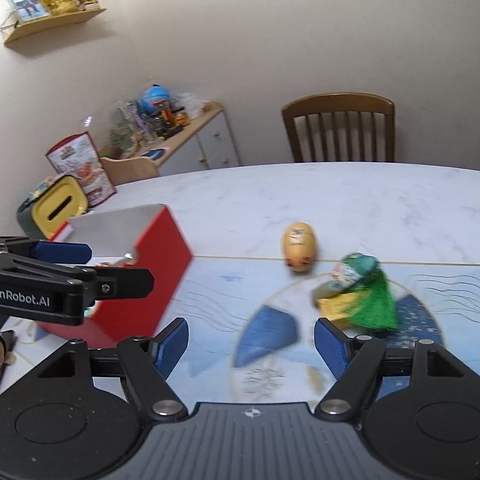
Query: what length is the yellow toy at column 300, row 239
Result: 0.07 metres end to end.
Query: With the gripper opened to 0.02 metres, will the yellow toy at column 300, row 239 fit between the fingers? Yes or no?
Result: no
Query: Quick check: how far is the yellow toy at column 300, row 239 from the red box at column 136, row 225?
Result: Roughly 0.27 metres.
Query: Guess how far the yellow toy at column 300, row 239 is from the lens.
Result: I'd say 0.37 metres.
